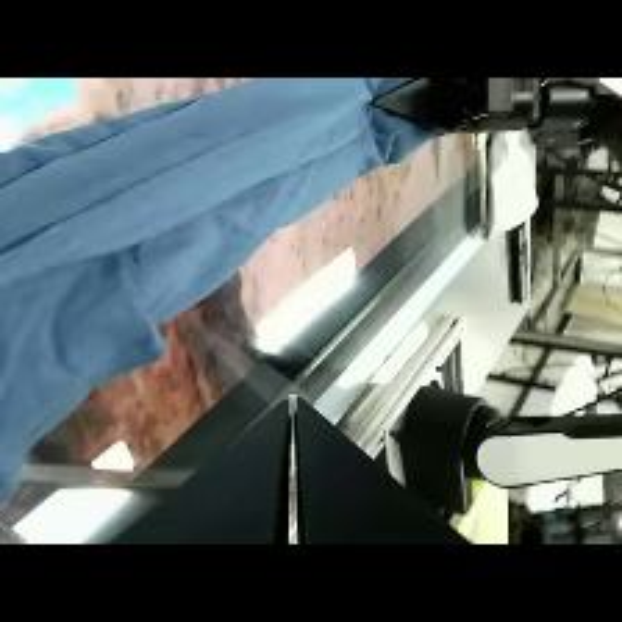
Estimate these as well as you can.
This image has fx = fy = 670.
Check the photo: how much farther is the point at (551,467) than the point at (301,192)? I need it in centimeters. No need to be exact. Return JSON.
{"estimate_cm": 15}
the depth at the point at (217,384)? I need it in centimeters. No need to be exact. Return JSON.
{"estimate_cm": 52}
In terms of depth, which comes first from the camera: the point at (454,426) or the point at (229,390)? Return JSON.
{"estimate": "point at (229,390)"}
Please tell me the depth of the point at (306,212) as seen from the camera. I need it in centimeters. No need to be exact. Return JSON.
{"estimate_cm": 55}
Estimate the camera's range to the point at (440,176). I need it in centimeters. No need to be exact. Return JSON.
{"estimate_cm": 78}
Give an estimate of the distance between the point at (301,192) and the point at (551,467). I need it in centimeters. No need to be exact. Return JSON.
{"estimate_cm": 38}
